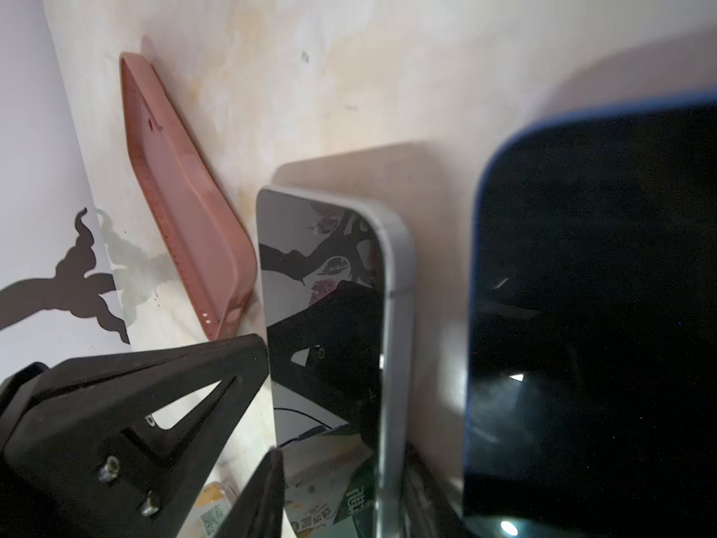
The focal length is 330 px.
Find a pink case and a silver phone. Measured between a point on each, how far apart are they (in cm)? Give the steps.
Pink case: at (204, 234), depth ≈ 17.8 cm
Silver phone: at (334, 242), depth ≈ 8.4 cm
Gap in the image plane ≈ 7.4 cm
Depth gap = 17.8 − 8.4 = 9.4 cm
Distance = √(gap in the image plane² + depth gap²) = √(7.4² + 9.4²) = 12.0 cm
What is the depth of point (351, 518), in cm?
9.7
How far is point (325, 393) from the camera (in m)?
0.099
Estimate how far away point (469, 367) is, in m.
0.065
